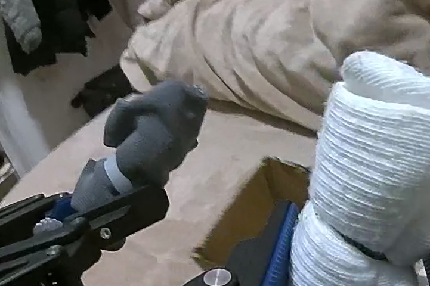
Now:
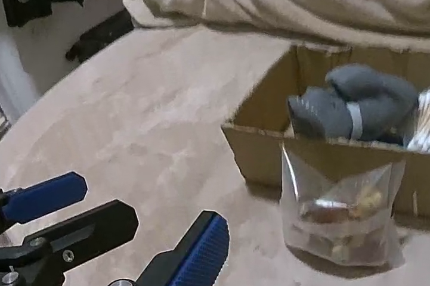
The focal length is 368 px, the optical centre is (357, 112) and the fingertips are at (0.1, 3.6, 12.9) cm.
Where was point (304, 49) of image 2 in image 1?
[277, 163]
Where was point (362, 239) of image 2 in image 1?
out of view
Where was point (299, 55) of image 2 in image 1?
[273, 169]
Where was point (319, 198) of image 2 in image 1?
out of view
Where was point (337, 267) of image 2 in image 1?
out of view
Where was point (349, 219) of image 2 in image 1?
out of view
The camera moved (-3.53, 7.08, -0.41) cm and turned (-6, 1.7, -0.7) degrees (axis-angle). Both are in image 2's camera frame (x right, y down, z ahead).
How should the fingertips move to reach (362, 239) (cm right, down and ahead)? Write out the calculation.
Match in image 1: out of view, so can't triangulate
Depth by eye ≈ 20.1 cm
Right of the camera ≈ 0.3 cm
Down from the camera ≈ 7.2 cm
From the fingertips = (right, down, depth) − fingertips = (0.3, 7.2, 20.1) − (0.1, 3.6, 12.9) = (0.2, 3.6, 7.2) cm
If I closed now, would that point be between the fingertips? no
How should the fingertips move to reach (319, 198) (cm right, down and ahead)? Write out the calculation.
Match in image 1: out of view, so can't triangulate
Depth by eye ≈ 20.5 cm
Right of the camera = (x − centre x) × depth / focal length = (319 − 357) × 20.5 / 368 = -2.1 cm
Down from the camera = (y − centre y) × depth / focal length = (198 − 112) × 20.5 / 368 = 4.8 cm
From the fingertips = (right, down, depth) − fingertips = (-2.1, 4.8, 20.5) − (0.1, 3.6, 12.9) = (-2.2, 1.2, 7.6) cm
If I closed now, would that point be between the fingertips? no
